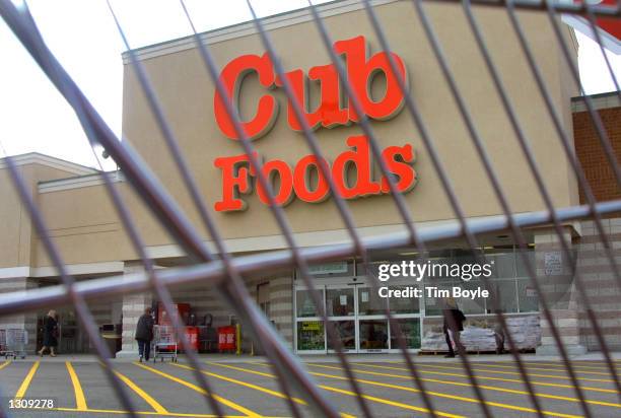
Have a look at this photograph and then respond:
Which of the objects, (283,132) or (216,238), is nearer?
(216,238)

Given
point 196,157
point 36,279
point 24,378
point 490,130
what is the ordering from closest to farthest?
point 24,378 → point 490,130 → point 196,157 → point 36,279

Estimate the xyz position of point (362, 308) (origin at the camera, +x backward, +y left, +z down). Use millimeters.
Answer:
(-20203, -1489, 2849)

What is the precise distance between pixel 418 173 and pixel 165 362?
26.8 ft

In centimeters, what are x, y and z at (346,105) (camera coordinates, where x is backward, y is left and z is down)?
(-1877, -95, -275)

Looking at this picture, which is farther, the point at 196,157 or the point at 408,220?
the point at 196,157

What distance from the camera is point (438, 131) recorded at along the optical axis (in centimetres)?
1775

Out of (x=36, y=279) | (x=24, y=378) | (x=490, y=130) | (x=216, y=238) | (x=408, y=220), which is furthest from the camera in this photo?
(x=36, y=279)

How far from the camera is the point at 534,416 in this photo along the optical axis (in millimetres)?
7195

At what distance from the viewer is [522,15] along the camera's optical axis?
16500 mm

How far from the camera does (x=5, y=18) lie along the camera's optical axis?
1.78 meters

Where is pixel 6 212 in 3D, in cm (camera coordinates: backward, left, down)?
(-2655, 1138, 13)

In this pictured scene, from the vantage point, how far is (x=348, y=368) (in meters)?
1.87

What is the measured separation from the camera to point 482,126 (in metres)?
17.3

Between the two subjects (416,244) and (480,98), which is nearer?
(416,244)

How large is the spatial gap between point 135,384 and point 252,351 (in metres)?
10.3

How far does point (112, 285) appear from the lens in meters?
1.52

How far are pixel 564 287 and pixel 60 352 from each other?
1938 cm

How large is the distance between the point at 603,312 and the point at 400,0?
9534mm

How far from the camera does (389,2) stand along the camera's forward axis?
18734mm

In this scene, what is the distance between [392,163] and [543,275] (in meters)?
4.57

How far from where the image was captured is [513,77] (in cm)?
1691

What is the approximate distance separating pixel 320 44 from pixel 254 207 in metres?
4.84
